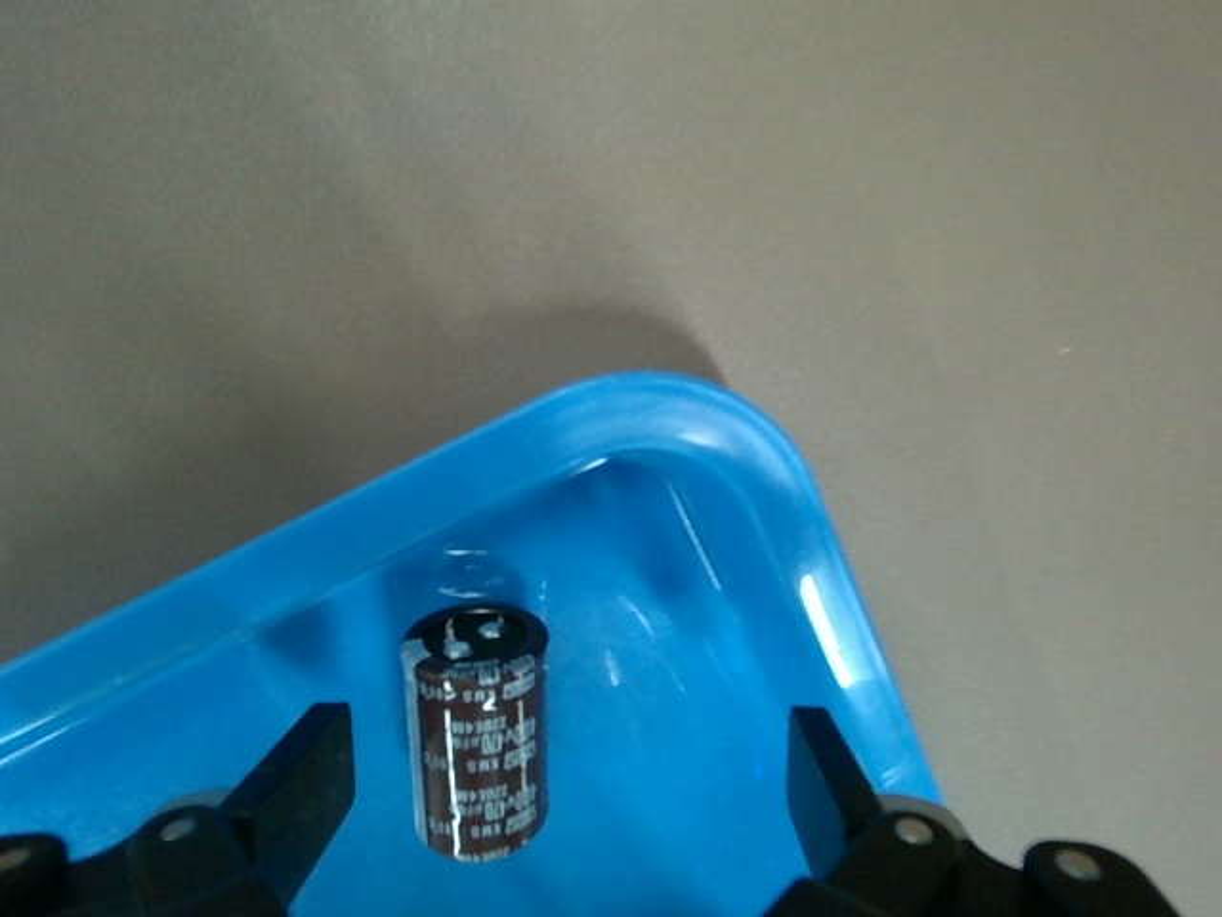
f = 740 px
The dark-brown capacitor is roughly 0.028 m across.
Tip to tip, the dark-brown capacitor measures about 0.054 m.
Seen from the camera, the dark-brown capacitor lies at a depth of 0.147 m.
